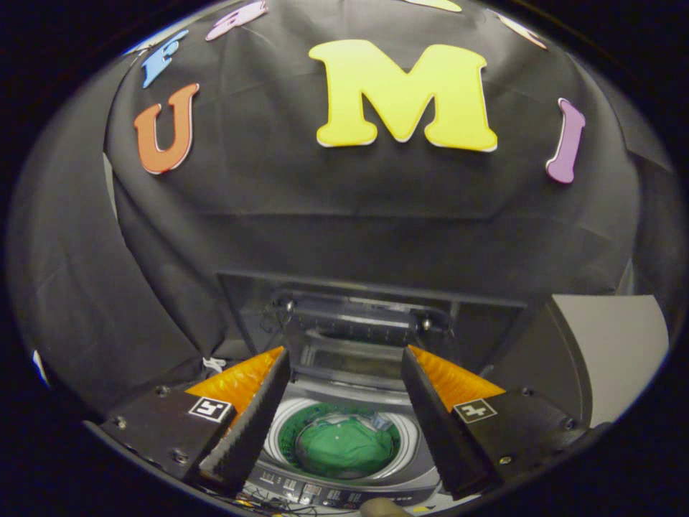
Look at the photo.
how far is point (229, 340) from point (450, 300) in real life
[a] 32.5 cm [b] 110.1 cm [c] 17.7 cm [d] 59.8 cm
b
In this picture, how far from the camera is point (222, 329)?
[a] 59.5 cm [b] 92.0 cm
b
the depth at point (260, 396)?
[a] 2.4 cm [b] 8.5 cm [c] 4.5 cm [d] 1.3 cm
b
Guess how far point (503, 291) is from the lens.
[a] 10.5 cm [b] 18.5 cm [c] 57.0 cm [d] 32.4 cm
c
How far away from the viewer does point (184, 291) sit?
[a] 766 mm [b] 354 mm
a
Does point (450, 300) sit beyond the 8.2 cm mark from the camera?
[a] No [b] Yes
b
